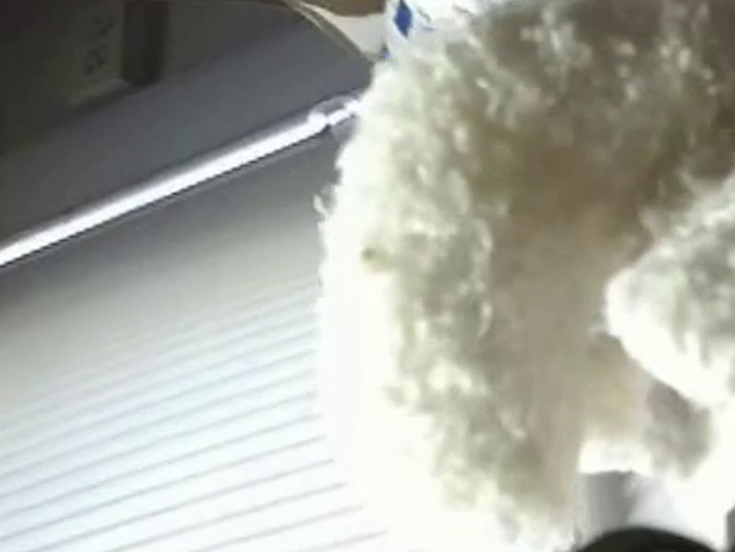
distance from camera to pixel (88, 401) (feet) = 4.1
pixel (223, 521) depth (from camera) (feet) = 3.6
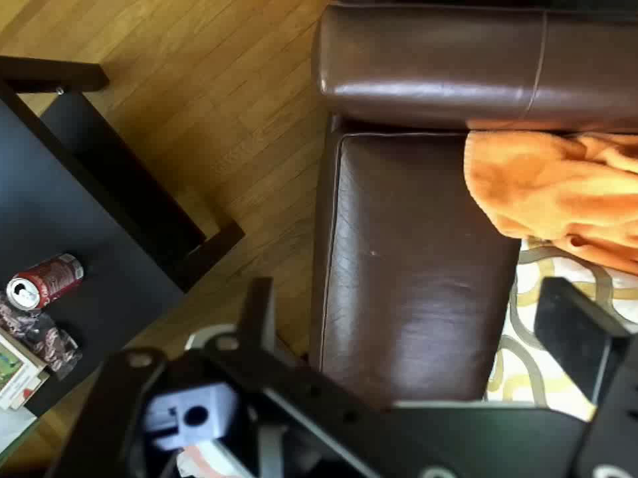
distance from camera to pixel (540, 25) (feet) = 1.8
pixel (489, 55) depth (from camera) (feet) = 1.8
